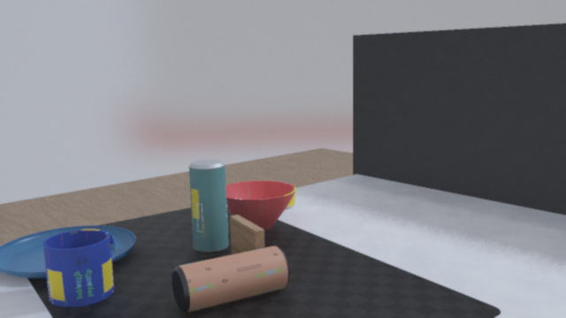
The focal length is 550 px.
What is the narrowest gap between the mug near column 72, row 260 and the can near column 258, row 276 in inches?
3.5

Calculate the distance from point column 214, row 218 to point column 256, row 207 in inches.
3.5

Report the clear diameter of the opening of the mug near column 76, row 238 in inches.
2.8

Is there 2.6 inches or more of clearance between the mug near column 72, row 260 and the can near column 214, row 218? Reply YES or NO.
YES

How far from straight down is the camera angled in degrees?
79

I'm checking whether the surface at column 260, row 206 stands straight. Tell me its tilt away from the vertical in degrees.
28

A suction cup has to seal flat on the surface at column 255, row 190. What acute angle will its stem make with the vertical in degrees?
60

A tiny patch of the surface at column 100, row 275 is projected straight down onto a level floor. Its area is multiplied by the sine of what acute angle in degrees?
1

